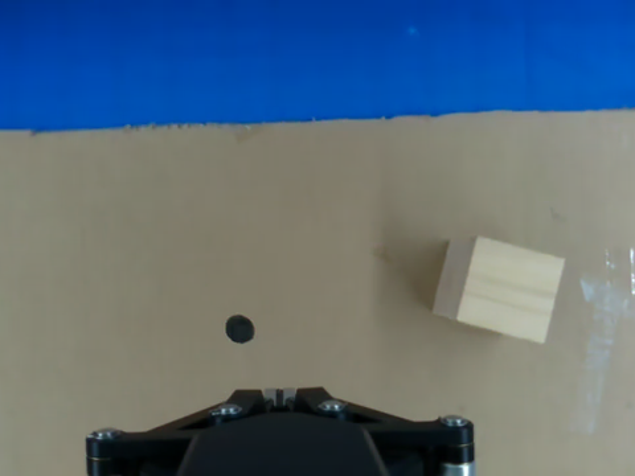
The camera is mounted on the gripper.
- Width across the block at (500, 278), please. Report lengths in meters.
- roughly 0.077 m
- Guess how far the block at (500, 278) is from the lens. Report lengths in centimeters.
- roughly 39.9 cm
